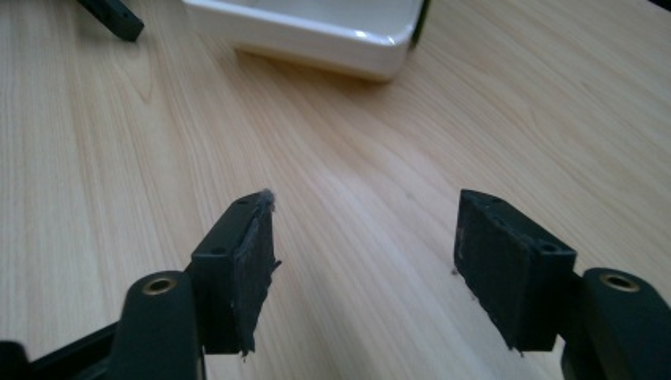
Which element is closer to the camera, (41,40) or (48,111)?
(48,111)

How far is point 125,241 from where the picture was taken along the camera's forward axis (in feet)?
0.537

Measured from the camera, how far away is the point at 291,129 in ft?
0.700

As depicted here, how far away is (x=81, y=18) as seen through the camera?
0.265 meters

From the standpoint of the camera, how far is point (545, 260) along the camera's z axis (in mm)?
67

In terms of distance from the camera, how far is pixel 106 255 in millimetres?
159

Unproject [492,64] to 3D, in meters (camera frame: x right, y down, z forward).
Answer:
(0.124, -0.098, 0.268)

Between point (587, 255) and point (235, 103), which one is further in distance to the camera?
point (235, 103)

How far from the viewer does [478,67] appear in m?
0.265

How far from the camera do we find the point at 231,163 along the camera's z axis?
7.67 inches

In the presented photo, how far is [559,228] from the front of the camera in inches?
7.30

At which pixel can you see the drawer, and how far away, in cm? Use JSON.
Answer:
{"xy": [317, 27], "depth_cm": 20.2}

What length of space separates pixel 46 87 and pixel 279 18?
0.513 feet

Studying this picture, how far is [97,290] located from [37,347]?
2.7 cm

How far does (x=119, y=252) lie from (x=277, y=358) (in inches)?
3.52

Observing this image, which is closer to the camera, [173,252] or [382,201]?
[173,252]

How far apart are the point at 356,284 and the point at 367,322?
0.018 m

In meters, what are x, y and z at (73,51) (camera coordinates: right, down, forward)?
(-0.184, -0.098, 0.241)
